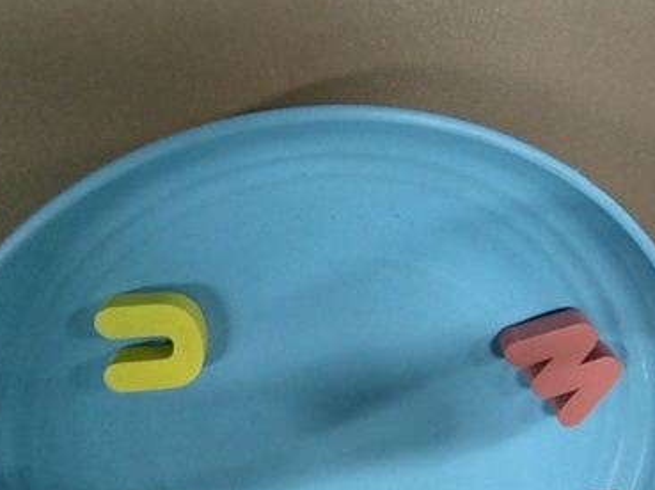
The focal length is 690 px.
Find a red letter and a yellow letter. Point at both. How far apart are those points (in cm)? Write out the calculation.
Red letter: pixel (563, 364), depth ≈ 18.7 cm
Yellow letter: pixel (155, 341), depth ≈ 17.2 cm
Gap in the image plane ≈ 10.5 cm
Depth gap = 18.7 - 17.2 = 1.5 cm
Straight-line distance = √(gap in the image plane² + depth gap²) = √(10.5² + 1.5²) = 10.6 cm
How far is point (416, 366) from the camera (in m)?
0.189
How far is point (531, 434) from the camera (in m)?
0.202
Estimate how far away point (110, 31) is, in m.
0.150
